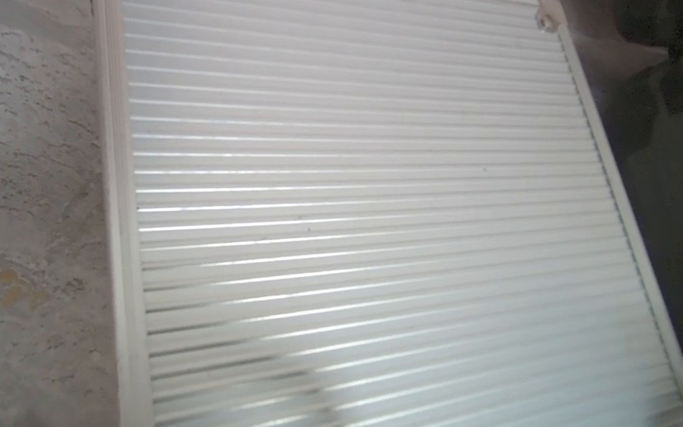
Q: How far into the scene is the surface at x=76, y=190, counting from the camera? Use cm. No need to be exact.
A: 14
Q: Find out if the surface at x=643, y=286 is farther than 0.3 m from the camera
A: No
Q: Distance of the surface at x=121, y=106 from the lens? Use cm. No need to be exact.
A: 10
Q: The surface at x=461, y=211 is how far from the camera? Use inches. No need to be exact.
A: 6
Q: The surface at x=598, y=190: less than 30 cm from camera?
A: Yes
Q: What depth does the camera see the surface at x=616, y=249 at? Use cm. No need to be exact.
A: 18
